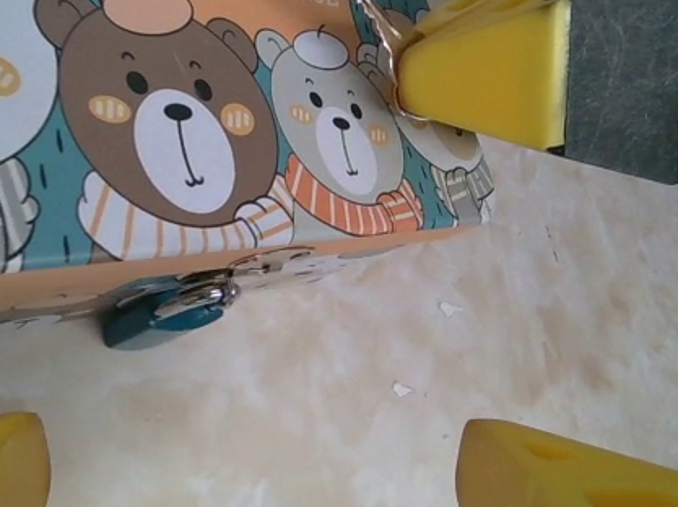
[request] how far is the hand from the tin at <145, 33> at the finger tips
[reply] approx. 0.082 m
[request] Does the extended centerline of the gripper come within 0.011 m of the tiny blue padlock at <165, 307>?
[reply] nope
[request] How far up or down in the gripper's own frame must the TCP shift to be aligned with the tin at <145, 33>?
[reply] 0.049 m up
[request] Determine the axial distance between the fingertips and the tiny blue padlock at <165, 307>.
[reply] approx. 0.057 m
